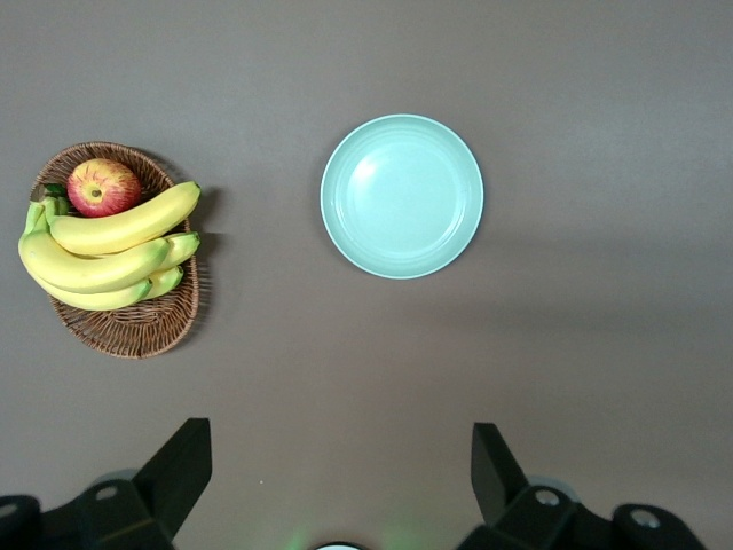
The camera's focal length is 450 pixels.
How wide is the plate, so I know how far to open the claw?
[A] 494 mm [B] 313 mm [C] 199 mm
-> [C] 199 mm
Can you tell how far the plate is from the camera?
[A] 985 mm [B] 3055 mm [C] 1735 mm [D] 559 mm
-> [D] 559 mm
